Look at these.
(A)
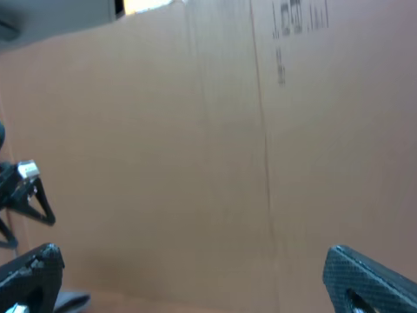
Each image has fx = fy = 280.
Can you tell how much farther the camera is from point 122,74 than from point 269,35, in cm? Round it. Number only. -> 13
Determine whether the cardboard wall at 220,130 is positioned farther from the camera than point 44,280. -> Yes
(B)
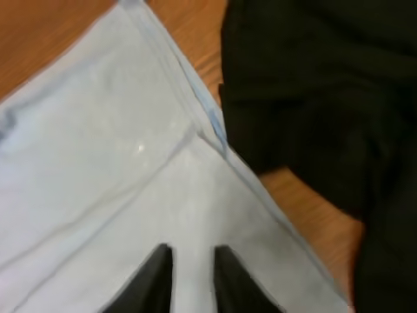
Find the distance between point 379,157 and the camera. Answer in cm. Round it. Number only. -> 23
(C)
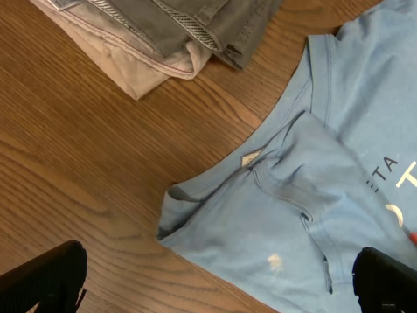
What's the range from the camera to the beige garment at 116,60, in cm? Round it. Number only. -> 25
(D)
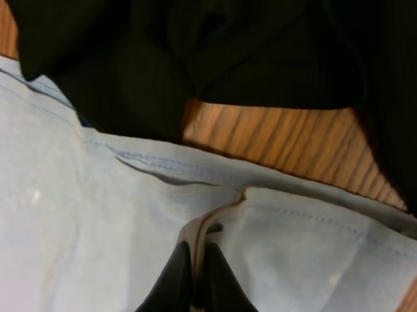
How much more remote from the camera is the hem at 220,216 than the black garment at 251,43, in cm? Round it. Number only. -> 3
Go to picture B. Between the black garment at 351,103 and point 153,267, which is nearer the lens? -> point 153,267
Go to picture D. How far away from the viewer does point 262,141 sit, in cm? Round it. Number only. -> 15
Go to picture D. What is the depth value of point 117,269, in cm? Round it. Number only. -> 18
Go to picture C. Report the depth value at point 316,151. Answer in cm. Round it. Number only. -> 27
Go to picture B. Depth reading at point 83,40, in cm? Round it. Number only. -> 26
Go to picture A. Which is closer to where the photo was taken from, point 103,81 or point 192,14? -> point 192,14
